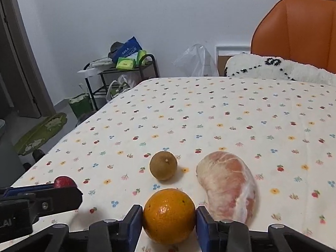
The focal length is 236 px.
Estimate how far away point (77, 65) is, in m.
2.16
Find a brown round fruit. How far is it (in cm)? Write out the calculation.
Position in the image: (163, 165)
Edges: (157, 152), (170, 179)
Apparent size = √((170 − 157)² + (179 − 152)²) = 30 px
Physical size ≈ 2.8 cm
Depth = focal length × physical size / apparent size = 236 × 2.8 / 30 = 22.0 cm
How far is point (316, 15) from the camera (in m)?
0.52
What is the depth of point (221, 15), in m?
1.37
